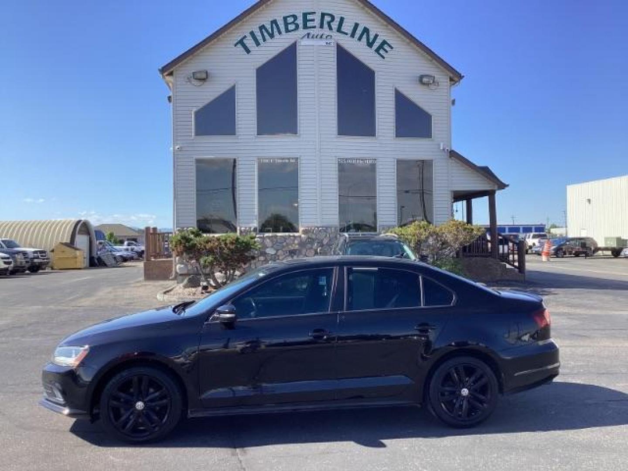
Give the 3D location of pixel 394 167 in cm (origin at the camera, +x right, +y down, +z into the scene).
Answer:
(268, -226, 1948)

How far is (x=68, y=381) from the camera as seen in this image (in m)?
4.99

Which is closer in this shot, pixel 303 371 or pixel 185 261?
pixel 303 371

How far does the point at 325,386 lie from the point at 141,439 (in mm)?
1638

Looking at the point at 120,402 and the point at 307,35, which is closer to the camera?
the point at 120,402

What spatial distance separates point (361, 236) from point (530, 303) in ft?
23.1

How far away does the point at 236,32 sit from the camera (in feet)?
62.9

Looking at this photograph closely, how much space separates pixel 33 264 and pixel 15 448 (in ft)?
103

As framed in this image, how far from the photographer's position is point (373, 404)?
525 cm

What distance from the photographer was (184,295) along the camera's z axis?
1585 centimetres

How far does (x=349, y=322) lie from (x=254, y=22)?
16174mm

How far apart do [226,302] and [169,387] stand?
87 centimetres

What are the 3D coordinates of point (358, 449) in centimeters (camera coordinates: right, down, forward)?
(37, 178, 487)

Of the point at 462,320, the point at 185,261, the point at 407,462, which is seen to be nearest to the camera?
the point at 407,462

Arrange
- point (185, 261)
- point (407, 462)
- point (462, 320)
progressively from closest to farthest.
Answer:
point (407, 462)
point (462, 320)
point (185, 261)

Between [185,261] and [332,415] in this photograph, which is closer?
[332,415]

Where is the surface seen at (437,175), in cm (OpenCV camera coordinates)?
(417, -202, 1973)

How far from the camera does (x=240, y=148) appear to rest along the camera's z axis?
61.8 feet

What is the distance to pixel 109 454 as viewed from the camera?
15.8 feet

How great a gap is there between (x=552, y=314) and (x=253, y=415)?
8.71 meters

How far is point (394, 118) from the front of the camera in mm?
19625

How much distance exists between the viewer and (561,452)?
4770 millimetres

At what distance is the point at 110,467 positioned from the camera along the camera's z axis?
178 inches
